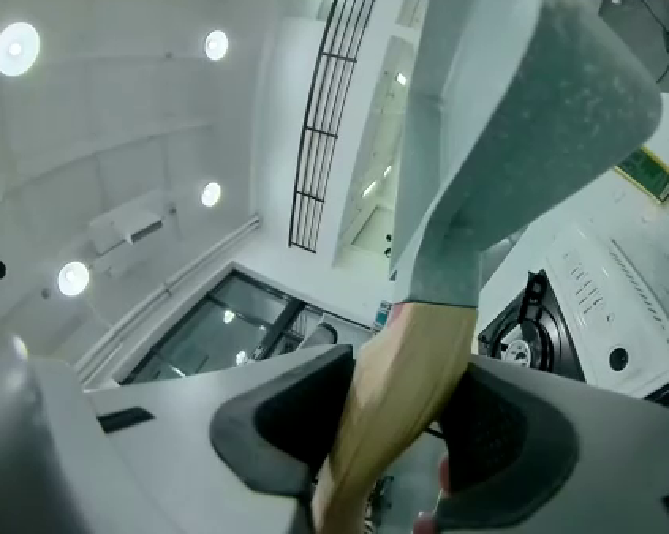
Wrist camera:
> Along the viewing direction, how far away is the stove?
0.6 ft
> At what distance from the camera does the spot at pixel 207,158 appear?
16.8 ft
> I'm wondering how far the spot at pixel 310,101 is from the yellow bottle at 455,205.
No yellow bottle in view
> Is there a handle in view? True or false?
True
